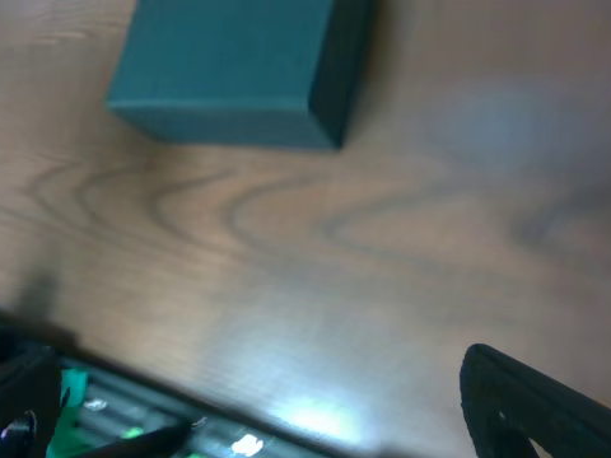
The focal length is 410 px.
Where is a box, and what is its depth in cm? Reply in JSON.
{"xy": [237, 75], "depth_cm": 30.6}
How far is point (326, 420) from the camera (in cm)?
29.9
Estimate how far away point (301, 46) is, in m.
0.285
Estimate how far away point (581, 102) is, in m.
0.274
